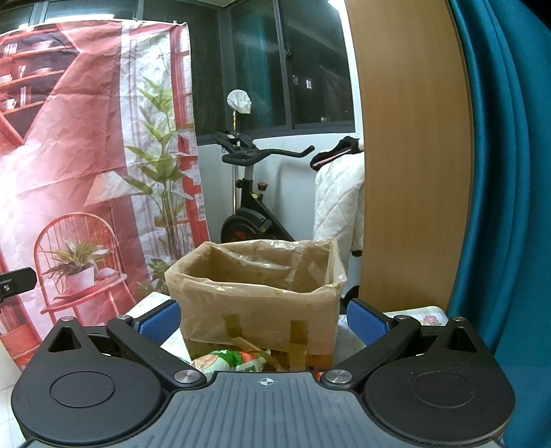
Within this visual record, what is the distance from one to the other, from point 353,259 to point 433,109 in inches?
26.94

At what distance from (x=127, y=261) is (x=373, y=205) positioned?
1.034 meters

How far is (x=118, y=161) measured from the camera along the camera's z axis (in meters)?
0.928

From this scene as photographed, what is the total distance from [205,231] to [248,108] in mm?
953

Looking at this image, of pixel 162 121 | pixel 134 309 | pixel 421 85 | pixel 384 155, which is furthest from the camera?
pixel 162 121

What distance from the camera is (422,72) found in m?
0.457

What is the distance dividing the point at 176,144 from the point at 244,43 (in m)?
1.172

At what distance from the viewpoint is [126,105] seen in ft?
2.884

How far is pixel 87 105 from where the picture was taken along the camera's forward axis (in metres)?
0.743

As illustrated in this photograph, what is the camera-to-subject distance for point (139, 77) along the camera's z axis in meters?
0.882

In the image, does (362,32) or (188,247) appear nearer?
(362,32)

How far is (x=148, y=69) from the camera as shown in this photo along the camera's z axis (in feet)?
2.954

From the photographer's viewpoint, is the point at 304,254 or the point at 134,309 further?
the point at 134,309

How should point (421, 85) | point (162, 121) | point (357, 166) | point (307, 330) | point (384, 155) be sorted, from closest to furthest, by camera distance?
1. point (307, 330)
2. point (421, 85)
3. point (384, 155)
4. point (357, 166)
5. point (162, 121)

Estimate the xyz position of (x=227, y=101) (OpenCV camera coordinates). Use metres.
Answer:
(-0.310, -1.015, 1.659)

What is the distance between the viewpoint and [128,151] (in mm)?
952

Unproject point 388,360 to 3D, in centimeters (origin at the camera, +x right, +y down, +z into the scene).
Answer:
(3.5, 3.6, 6.4)

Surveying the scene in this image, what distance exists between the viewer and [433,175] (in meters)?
0.543

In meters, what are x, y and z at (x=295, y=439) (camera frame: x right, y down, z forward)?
(0.005, 0.037, 0.037)

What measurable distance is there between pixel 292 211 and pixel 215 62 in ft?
4.299

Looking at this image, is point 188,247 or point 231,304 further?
point 188,247

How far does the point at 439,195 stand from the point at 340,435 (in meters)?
0.681

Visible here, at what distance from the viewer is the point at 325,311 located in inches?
14.15
